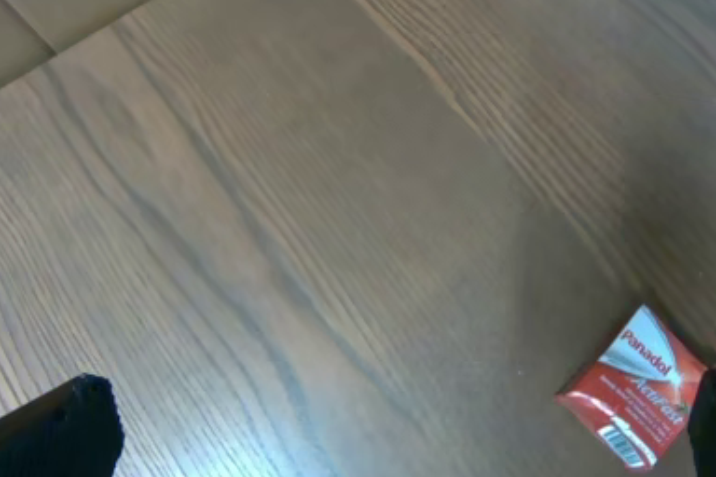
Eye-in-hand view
<question>Give your best guess for how wide the red packet is. Report lengths in cm. Leave out the unit.</question>
<answer>8.4</answer>
